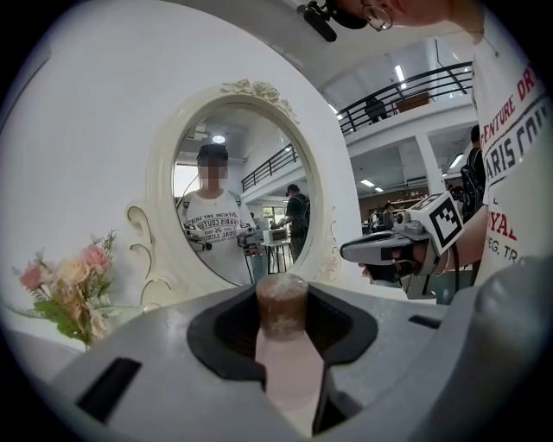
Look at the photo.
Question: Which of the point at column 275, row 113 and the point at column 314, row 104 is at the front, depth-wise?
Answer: The point at column 275, row 113.

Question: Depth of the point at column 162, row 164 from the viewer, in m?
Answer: About 0.183m.

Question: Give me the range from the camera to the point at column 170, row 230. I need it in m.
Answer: About 0.189m.

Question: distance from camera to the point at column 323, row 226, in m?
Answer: About 0.462m.

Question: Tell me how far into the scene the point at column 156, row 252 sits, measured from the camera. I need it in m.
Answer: About 0.175m.

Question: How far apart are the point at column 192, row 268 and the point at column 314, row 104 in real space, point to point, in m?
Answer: About 0.956m.

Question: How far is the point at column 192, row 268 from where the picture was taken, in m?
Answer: About 0.205m.

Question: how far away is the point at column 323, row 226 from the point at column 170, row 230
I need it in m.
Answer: About 0.447m.

